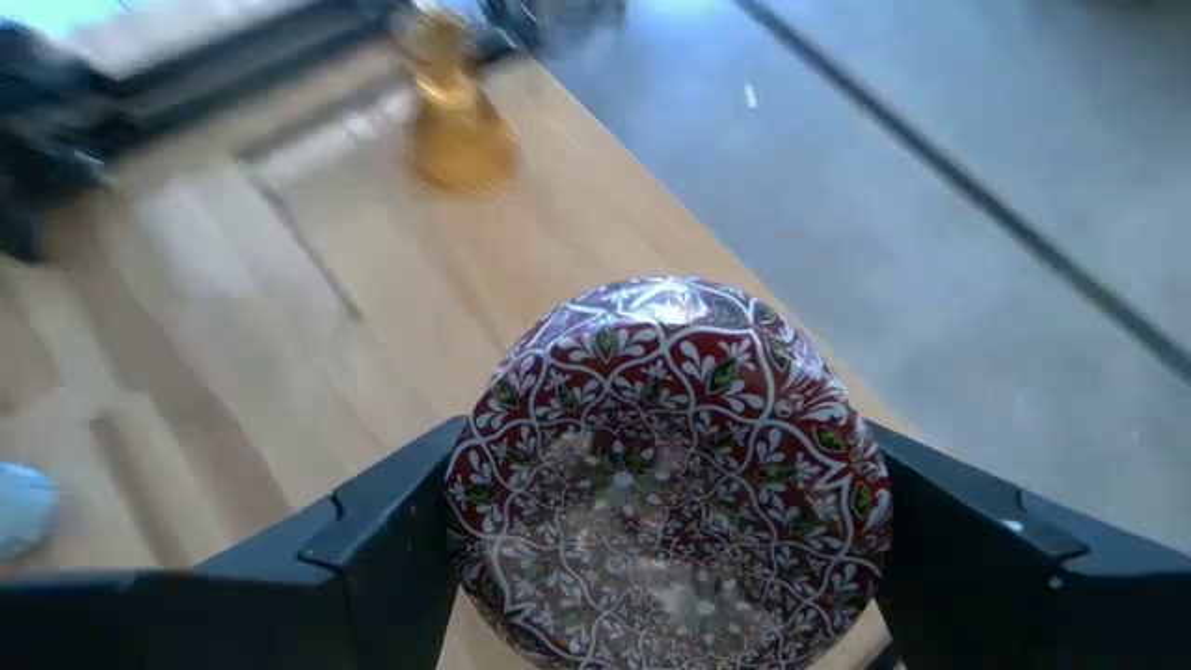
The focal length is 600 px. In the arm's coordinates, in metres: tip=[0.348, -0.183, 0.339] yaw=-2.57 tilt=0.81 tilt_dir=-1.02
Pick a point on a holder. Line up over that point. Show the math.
Holder: at (669, 468)
Spot straight below the gripper: (666, 440)
Offset right in the image ≈ -0.004 m
Offset up in the image ≈ -0.012 m
Image right, in the arm's axes = (cos(yaw), sin(yaw)) = (cos(-2.57), sin(-2.57)) = (-0.841, -0.541)
Image up, in the arm's axes = (-sin(yaw), cos(yaw)) = (0.541, -0.841)
Move = offset right × image right + offset up × image up = -0.004 × (-0.841, -0.541) + (-0.012) × (0.541, -0.841) = (-0.003, 0.012) m
Goal = tip + move = (0.348, -0.183) + (-0.003, 0.012) = (0.345, -0.171) m
Length of the move = √((-0.003)² + 0.012²) = 0.012 m
Lined up to begin with (within 0.02 m)? 0.012 < 0.02, so yes
